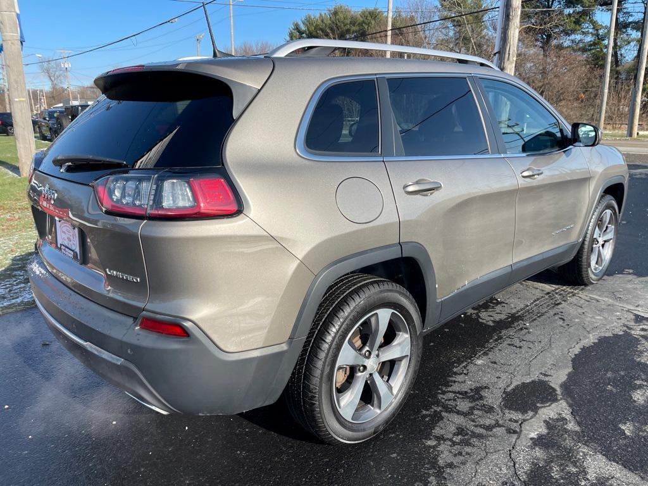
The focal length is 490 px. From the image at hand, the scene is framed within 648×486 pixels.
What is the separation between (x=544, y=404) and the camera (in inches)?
108

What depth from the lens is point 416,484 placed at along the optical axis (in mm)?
2186

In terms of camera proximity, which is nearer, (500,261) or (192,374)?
(192,374)

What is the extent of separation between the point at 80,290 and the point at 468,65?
265 cm

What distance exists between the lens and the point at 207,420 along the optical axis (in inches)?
106

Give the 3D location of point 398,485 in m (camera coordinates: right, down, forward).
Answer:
(0.33, 1.08, 2.19)

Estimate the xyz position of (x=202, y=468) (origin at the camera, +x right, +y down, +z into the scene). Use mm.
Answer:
(-574, 1063, 2318)

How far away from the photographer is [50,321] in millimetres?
2414

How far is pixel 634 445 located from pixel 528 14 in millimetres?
39044

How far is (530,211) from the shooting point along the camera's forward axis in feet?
11.0

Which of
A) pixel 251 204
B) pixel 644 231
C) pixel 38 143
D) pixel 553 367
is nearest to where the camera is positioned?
pixel 251 204

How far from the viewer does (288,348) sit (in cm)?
204

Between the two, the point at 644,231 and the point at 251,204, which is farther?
the point at 644,231

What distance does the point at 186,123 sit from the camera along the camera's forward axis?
2035mm

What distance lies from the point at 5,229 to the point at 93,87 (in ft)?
15.6

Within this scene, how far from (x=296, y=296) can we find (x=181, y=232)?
0.53m

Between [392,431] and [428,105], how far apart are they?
1814 mm

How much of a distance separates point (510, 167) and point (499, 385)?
1.36m

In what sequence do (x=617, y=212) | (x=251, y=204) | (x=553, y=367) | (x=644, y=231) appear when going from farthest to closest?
(x=644, y=231) → (x=617, y=212) → (x=553, y=367) → (x=251, y=204)

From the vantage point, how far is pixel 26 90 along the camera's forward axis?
10.4 metres

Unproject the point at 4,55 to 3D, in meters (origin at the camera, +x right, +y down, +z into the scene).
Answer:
(-6.51, -3.82, 10.02)

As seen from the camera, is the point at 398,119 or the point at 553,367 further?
the point at 553,367

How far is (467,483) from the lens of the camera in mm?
2182
